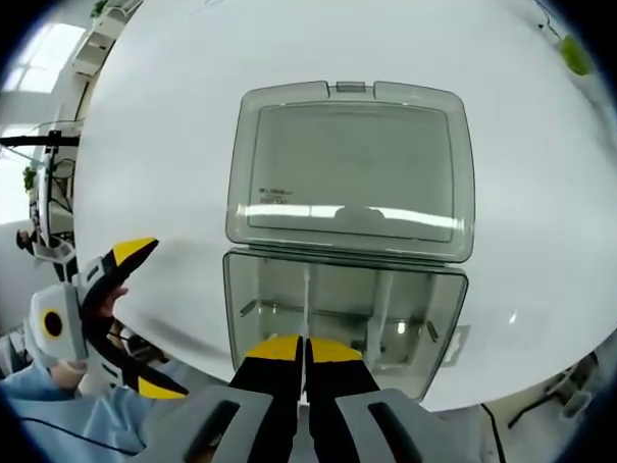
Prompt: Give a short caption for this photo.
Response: Open clear box on a white table

Prompt: Depth check: which is nearer the camera, the spot at pixel x=268, y=78 or the spot at pixel x=352, y=120?
Response: The spot at pixel x=352, y=120, by the look of it.

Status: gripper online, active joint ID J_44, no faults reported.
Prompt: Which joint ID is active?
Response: The active joint ID is J_44.

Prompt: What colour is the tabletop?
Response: The tabletop is white.

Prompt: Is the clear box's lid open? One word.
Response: Yes

Prompt: Is the box at x=344, y=307 more remote from the camera than the spot at pixel x=302, y=208? Yes or no?
Response: Yes

